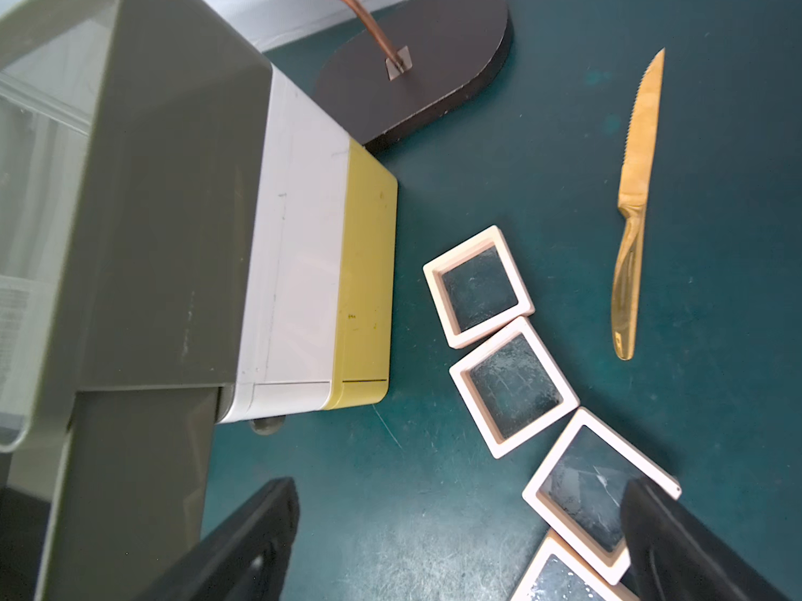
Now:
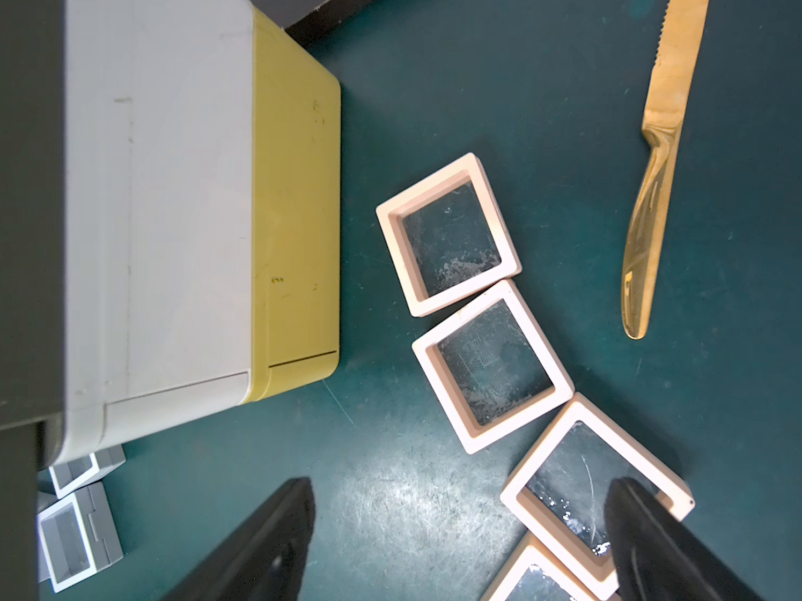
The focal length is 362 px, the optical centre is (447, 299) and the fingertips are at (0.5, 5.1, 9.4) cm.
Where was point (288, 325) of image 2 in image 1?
[356, 352]
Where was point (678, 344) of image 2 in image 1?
[659, 365]
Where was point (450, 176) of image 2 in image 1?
[478, 242]
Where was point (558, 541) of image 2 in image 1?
[572, 532]
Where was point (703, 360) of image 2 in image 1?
[680, 376]
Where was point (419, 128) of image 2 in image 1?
[455, 211]
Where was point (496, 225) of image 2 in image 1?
[514, 276]
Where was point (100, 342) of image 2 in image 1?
[256, 342]
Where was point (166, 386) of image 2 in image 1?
[284, 380]
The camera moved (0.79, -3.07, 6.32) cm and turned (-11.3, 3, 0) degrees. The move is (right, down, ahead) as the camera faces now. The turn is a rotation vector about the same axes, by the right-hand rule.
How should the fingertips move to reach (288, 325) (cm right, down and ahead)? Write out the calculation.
Match in image 1: (356, 352)
Lens distortion: small
Without the rotation = (356, 352) rotated by (11.3, -3, 0) degrees = (336, 280)
Shift in x = 336 - 288 = 48 px
Pixels from centre = 336 - 447 = -111 px
Depth = (focal length * move right - pixels from centre * move ahead) / shift = (362 * 0.79 - (-111) * 6.32) / 48 = (285.98 - (-701.52)) / 48 = 987.5 / 48 = 20.6 cm
Right of the camera = (x - centre x) * depth / focal length = (288 - 447) * 20.6 / 362 = -9.0 cm
Down from the camera = (y - centre y) * depth / focal length = (325 - 299) * 20.6 / 362 = 1.5 cm
From the fingertips = (right, down, depth) - fingertips = (-9.0, 1.5, 20.6) - (0.5, 5.1, 9.4) = (-9.5, -3.6, 11.2) cm
Would the fingertips close on that exact spot? no
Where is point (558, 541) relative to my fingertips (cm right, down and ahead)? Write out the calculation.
Match in image 1: (572, 532)
Lens distortion: small
Without the rotation = (572, 532) rotated by (11.3, -3, 0) degrees = (540, 439)
Shift in y = 439 - 541 = -102 px
Pixels from centre = 439 - 299 = 140 px
Depth = (focal length * move down - pixels from centre * move ahead) / shift = (362 * (-3.07) - 140 * 6.32) / (-102) = (-1111.34 - 884.8) / (-102) = -1996.14 / (-102) = 19.6 cm
Right of the camera: about 6.0 cm
Down from the camera: about 12.3 cm
From the fingertips = (right, down, depth) - fingertips = (6.0, 12.3, 19.6) - (0.5, 5.1, 9.4) = (5.5, 7.2, 10.2) cm
Would the fingertips close on that exact spot? no
